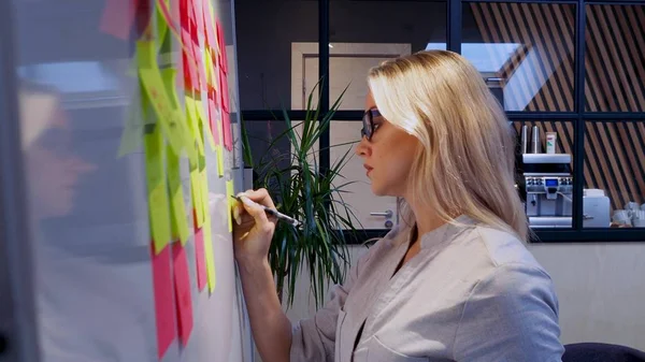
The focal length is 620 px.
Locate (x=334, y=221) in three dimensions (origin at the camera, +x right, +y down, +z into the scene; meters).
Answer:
(0.06, 0.21, 3.19)

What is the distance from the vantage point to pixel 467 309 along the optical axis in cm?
92

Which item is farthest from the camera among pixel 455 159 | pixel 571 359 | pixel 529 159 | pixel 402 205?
pixel 529 159

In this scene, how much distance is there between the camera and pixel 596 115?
13.7 ft

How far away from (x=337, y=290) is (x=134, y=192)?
110 centimetres

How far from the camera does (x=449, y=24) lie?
411 cm

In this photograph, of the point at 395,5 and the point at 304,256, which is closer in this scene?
the point at 304,256

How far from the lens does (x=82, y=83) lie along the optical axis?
270 millimetres

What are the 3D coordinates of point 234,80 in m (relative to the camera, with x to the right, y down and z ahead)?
(-0.20, -0.24, 1.45)

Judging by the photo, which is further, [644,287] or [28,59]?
[644,287]

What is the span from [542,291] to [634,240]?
366cm

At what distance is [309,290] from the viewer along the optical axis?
383 cm

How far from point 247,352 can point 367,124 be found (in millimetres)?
545

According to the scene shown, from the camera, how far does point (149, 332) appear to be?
356 millimetres

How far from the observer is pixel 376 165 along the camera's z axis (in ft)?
3.84

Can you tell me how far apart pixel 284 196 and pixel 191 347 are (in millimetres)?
2334

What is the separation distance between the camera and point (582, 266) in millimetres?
4078

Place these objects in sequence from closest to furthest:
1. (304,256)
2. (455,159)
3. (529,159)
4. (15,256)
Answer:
1. (15,256)
2. (455,159)
3. (304,256)
4. (529,159)

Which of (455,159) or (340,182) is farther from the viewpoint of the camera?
(340,182)

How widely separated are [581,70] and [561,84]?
140 centimetres

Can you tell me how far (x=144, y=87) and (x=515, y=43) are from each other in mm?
5478

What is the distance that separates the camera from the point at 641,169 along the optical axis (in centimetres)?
511

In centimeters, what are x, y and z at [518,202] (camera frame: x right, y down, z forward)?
(34, 4, 109)
